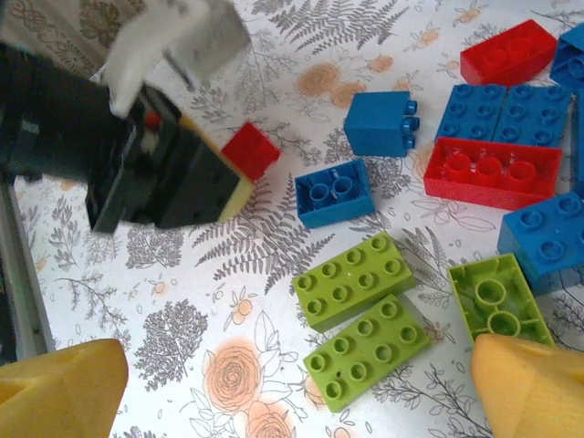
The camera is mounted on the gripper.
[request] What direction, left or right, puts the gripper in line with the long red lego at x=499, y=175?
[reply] Right.
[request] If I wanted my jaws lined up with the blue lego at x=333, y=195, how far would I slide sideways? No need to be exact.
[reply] Right 3 cm.
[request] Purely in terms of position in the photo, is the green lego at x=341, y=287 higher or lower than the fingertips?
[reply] Higher.
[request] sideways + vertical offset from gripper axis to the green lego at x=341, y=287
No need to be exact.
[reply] Right 3 cm; down 5 cm.
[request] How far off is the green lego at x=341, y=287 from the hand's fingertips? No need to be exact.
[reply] 11 cm.
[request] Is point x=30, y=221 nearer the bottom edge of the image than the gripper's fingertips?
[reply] No.
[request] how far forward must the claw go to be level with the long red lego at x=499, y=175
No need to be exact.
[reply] 12 cm.
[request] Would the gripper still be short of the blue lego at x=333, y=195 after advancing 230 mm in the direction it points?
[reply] No.
